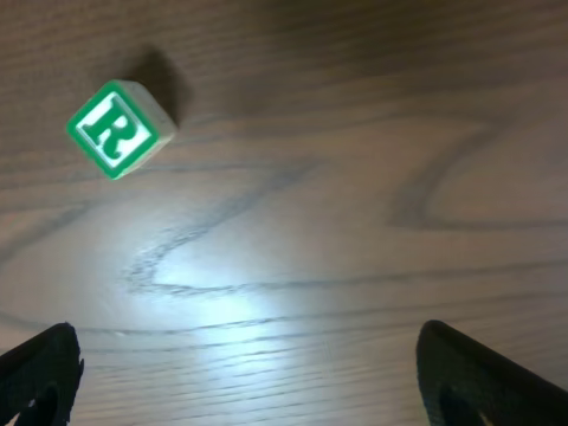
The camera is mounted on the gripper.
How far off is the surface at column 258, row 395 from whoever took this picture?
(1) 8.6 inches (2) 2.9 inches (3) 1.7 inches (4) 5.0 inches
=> 1
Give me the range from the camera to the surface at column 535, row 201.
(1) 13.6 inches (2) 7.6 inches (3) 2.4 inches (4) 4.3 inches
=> 2
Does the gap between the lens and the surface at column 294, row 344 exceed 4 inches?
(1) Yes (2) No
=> 1
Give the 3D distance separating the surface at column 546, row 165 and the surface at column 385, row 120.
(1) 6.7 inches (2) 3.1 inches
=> 2
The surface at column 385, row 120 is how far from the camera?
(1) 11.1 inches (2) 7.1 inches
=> 2
